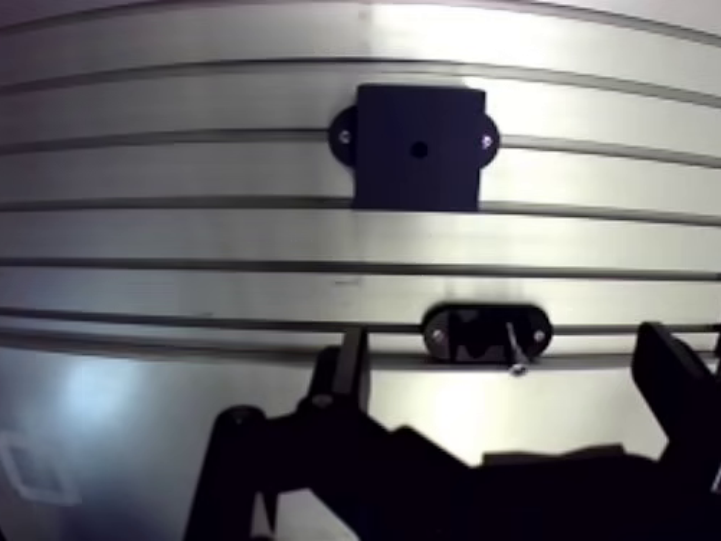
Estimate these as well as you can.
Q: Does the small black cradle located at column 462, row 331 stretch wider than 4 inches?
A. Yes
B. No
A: B. No
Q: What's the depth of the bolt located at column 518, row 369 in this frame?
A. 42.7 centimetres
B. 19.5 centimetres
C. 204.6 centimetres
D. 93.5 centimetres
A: A. 42.7 centimetres
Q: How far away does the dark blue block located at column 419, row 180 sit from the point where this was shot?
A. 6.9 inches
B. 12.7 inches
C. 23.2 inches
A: B. 12.7 inches
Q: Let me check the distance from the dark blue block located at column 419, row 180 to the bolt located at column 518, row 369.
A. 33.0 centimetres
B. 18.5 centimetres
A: B. 18.5 centimetres
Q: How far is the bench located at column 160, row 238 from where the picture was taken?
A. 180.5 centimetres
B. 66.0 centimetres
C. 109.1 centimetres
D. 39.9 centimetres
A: D. 39.9 centimetres
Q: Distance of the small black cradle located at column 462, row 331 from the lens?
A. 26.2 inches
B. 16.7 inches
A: B. 16.7 inches
